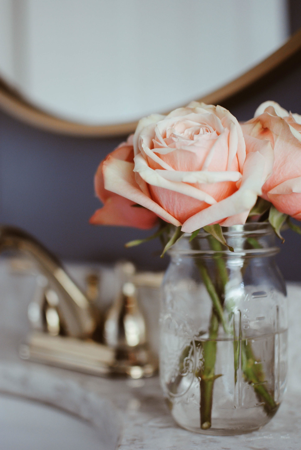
how far away is the mason jar threaded neck at (234,239) from the glass mason jar at (224,331)
Tell me briefly.
=> About 5.9 cm apart.
Estimate depth: the gold faucet at (78,320). Answer in a sentence.
=> That's 60.1 cm.
How far does pixel (268,262) lie from the point of view of this shot? Tell me briefly.
=> 41.5 cm.
What's the straight distance from the gold faucet at (78,320) over to the open rose bloom at (183,172)? Tell me briefly.
=> approx 30.5 cm
Would you say the green rose stem at (210,344) is behind the open rose bloom at (183,172), depth-wise, from the camera's view?
=> yes
Depth of the glass mason jar from the viewer? Tell me briefly.
=> 39.5 cm.
Can you estimate how far pixel (121,106) is from the green rose stem at (210,344)? Answer in a sentence.
=> The distance is about 31.8 cm.
I need the depth offset of the mason jar threaded neck at (234,239) relative to pixel (186,186), please. Tell me briefly.
=> About 6.1 cm.
